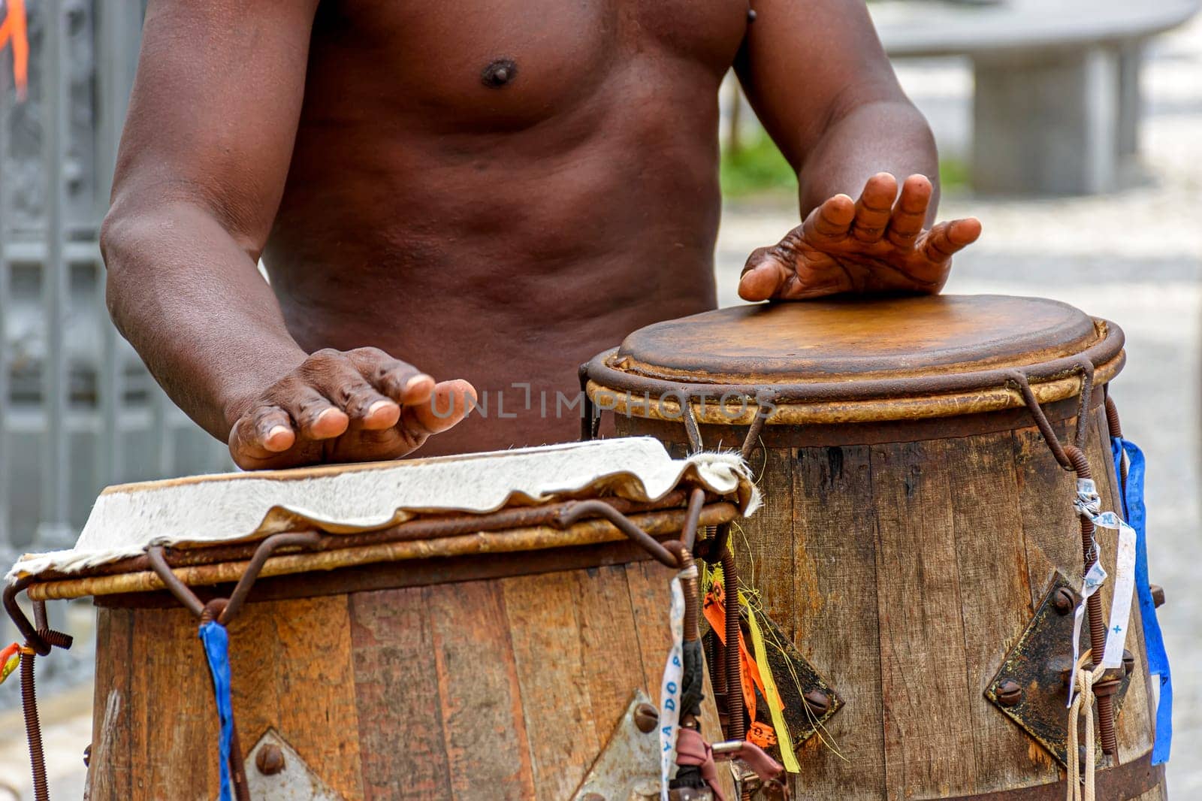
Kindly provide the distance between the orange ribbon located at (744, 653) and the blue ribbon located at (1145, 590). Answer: The distance is about 0.3 metres.
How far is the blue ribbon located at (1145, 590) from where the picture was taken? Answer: That's 1.4 metres.
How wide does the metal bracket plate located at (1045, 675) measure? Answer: Somewhere near 0.1 metres.
